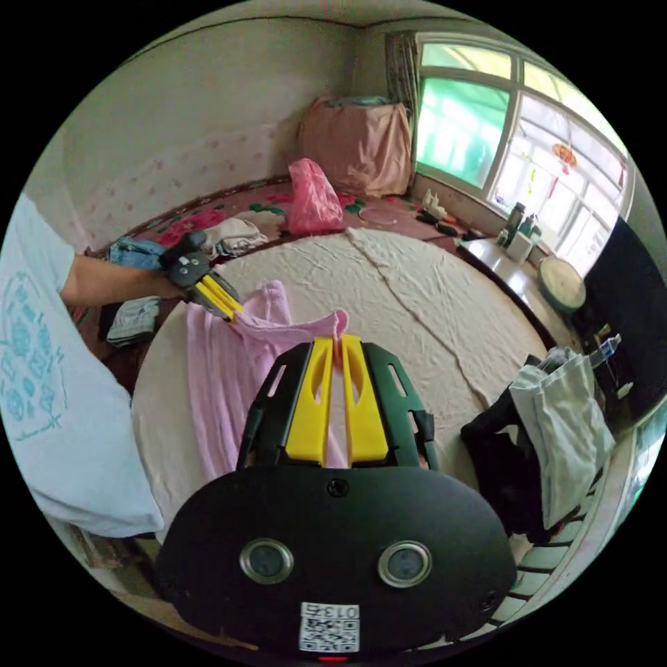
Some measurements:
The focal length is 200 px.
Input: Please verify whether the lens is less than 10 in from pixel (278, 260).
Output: No.
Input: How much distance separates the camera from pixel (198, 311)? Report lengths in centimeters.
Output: Roughly 41.7 cm.
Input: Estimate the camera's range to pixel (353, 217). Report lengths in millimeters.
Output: I'd say 922 mm.
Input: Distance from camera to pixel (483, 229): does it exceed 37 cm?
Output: Yes.
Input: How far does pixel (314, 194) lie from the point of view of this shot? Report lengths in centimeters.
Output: Looks like 68.4 cm.
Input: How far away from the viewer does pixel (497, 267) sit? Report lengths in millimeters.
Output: It's roughly 612 mm from the lens.
